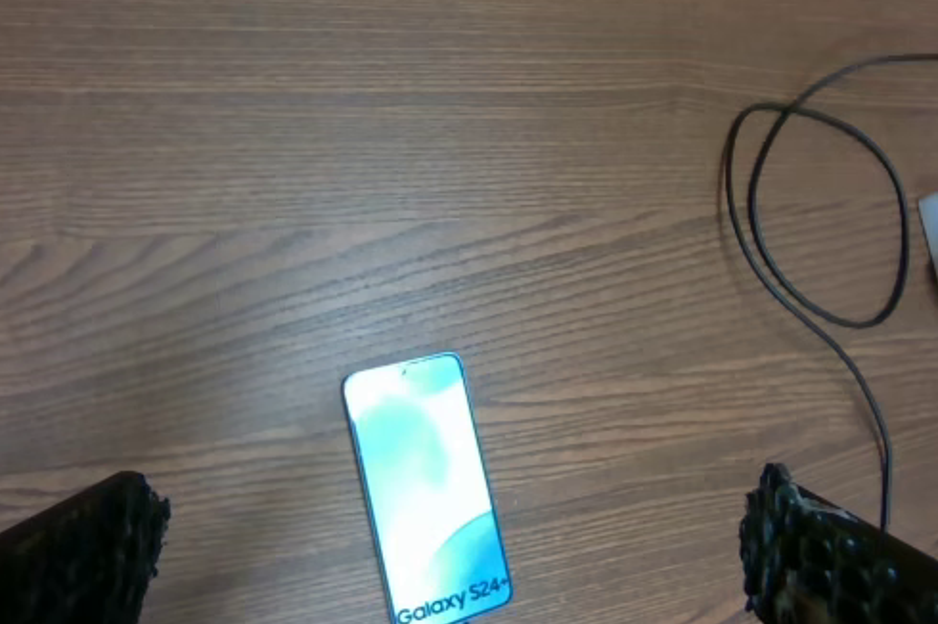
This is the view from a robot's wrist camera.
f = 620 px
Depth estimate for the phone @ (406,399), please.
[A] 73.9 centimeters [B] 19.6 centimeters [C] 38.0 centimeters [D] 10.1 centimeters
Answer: C
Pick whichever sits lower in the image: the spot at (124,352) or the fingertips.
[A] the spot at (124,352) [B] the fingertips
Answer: B
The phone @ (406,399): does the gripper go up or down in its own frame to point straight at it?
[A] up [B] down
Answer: B
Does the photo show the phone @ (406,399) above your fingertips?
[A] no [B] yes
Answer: B
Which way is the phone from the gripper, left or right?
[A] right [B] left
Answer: B
